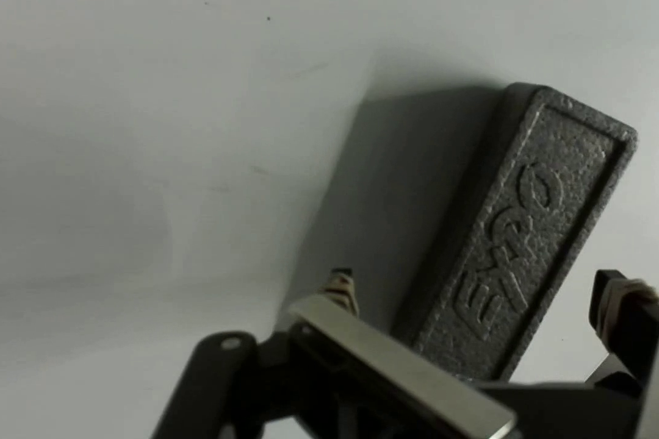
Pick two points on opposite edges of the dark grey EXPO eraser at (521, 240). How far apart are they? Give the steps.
Real size ≈ 5.5 cm
Endpoints: (449, 205), (572, 265)
Size in the image = √((572 − 449)² + (265 − 205)²) = 137 px
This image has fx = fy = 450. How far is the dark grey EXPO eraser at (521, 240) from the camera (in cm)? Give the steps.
Depth = focal length × real size / size in the image = 450 × 5.5 / 137 = 18.1 cm
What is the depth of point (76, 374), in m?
0.194
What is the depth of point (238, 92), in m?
0.167
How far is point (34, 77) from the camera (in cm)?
15.5
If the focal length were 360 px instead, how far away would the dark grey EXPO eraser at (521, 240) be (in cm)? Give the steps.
Depth = focal length × real size / size in the image = 360 × 5.5 / 137 = 14.5 cm
